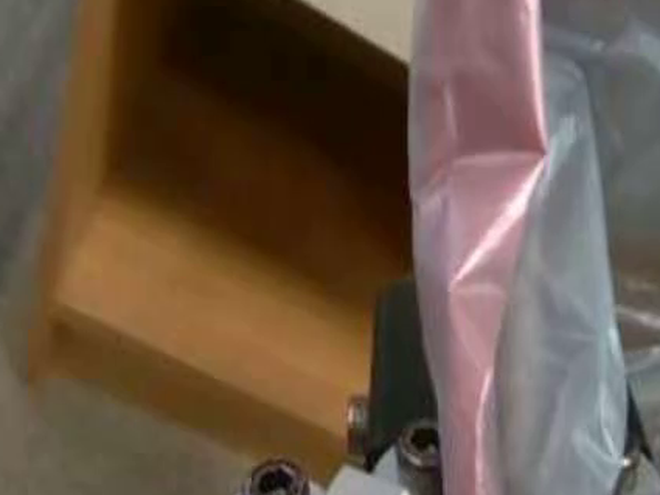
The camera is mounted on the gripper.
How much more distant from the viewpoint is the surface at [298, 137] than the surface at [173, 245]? 0.104 meters
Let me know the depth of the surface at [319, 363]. 0.504 meters
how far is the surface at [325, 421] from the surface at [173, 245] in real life 0.130 meters
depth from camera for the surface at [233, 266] 0.515 meters
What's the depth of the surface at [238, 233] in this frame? 0.531 meters
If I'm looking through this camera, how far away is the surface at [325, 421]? 0.482 meters
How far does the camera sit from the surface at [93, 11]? 0.338 meters
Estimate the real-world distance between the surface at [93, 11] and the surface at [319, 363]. 0.233 meters
